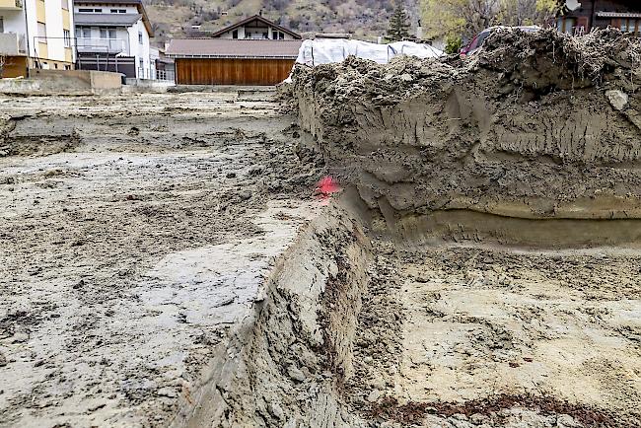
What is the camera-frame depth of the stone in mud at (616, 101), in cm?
498.4
